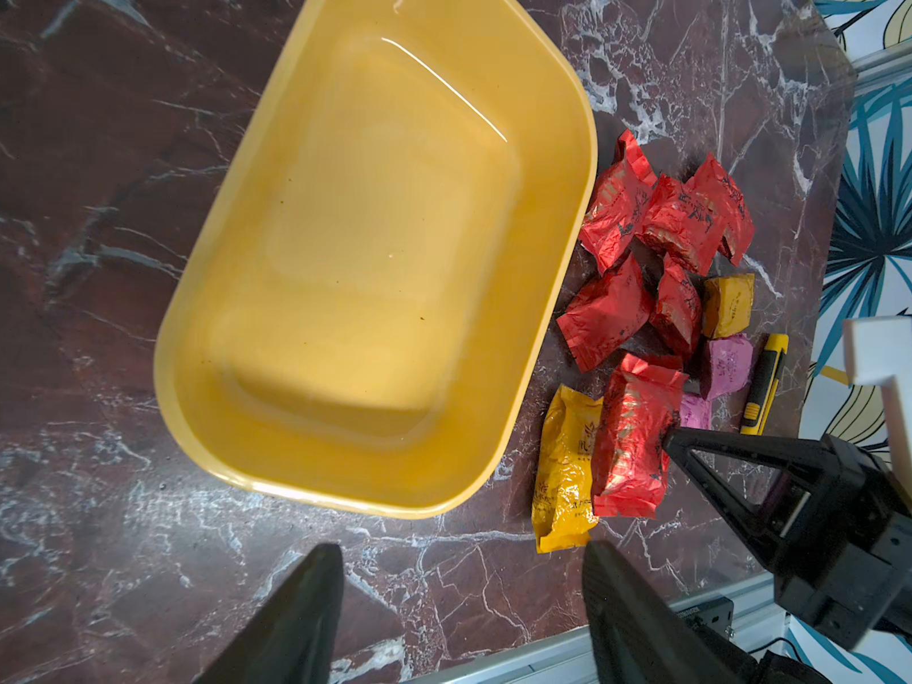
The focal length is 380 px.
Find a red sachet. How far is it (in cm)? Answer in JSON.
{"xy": [609, 309], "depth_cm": 30.7}
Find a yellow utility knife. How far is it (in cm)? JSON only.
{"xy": [772, 357], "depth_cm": 47.9}
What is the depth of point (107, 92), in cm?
16.9
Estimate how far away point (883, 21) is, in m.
0.536
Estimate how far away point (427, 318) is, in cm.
25.2
